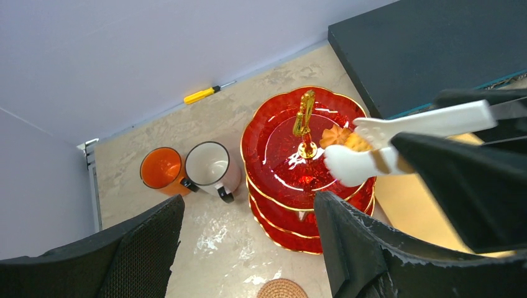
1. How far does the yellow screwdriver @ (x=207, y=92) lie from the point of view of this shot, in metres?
0.683 m.
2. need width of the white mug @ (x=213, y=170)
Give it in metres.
0.114 m.
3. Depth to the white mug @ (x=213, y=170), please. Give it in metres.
0.560 m.
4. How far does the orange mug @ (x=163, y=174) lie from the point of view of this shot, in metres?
0.571 m.
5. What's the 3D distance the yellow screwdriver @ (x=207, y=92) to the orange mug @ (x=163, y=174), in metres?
0.239 m.
